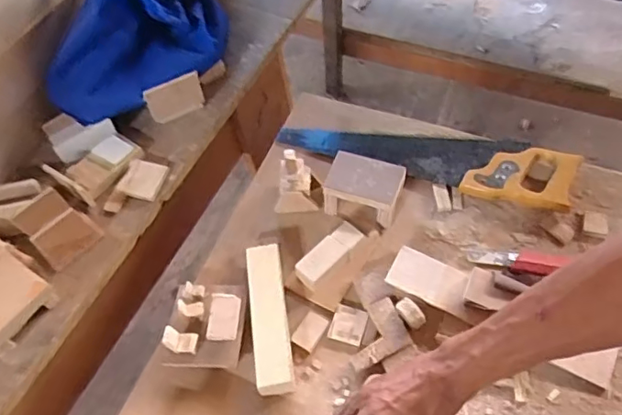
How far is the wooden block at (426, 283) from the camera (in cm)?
65.3
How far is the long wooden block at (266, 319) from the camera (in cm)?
62.3
